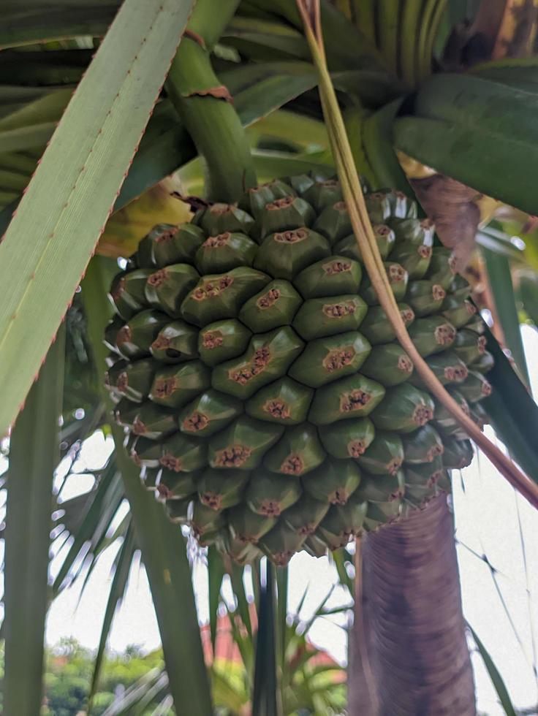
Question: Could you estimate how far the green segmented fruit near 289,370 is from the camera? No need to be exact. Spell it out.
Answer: Seventeen inches.

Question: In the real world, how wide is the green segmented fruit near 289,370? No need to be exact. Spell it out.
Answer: Seven inches.

